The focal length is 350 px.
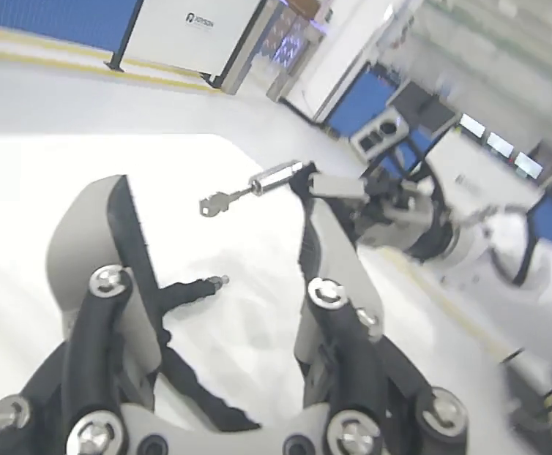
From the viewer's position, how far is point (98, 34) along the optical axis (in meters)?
2.165

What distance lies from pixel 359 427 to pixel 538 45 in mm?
5533

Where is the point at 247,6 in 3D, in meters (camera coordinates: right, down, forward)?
(-0.237, -2.003, 3.001)

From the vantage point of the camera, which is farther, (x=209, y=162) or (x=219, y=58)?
(x=219, y=58)

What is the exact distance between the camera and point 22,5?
169.4 centimetres

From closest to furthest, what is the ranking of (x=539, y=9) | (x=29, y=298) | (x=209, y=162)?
(x=29, y=298)
(x=209, y=162)
(x=539, y=9)

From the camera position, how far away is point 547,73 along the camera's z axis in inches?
166.25

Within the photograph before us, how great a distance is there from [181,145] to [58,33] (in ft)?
7.034

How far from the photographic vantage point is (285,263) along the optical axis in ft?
1.752

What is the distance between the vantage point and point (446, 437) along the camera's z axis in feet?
0.233

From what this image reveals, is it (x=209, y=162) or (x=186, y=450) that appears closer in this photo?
(x=186, y=450)

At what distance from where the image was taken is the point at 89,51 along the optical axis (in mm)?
2260

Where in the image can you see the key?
(217, 200)

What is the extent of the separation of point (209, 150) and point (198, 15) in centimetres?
263.3

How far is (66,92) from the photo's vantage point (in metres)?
1.858

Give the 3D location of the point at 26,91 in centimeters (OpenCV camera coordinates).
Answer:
(-134.3, -73.6, 164.9)

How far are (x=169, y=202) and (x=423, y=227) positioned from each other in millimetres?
311

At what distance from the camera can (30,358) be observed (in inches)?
8.52
